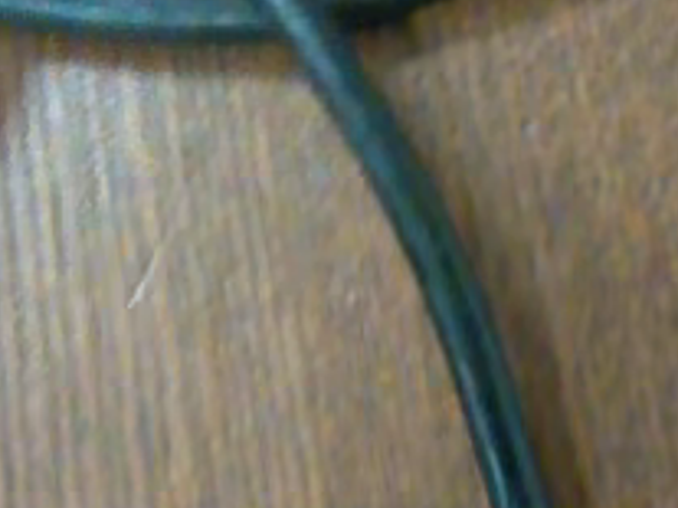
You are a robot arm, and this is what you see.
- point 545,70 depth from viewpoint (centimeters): 12.2
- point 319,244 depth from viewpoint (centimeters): 11.9
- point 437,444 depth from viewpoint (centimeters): 11.0
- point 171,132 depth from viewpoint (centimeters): 12.6
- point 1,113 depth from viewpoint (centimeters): 13.0
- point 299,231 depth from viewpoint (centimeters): 12.0
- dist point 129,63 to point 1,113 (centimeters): 1.5
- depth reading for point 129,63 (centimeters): 12.9
